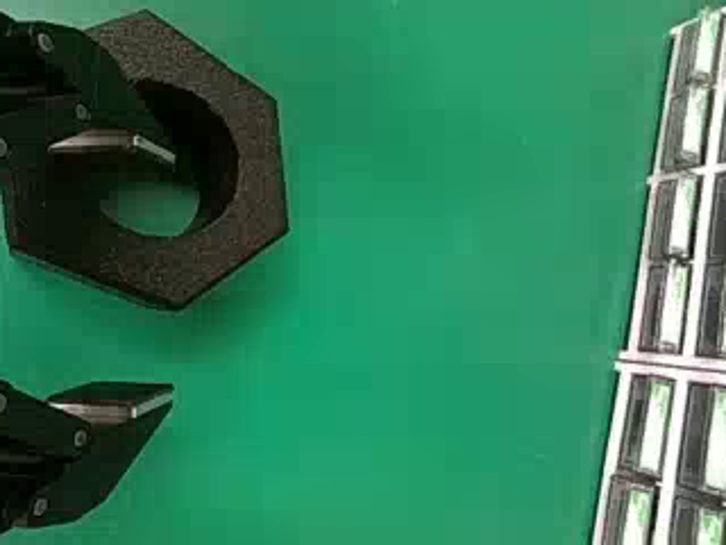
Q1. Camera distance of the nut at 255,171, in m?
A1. 0.235 meters

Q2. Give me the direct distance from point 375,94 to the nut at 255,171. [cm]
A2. 11.8 centimeters

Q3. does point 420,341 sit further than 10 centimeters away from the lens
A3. yes

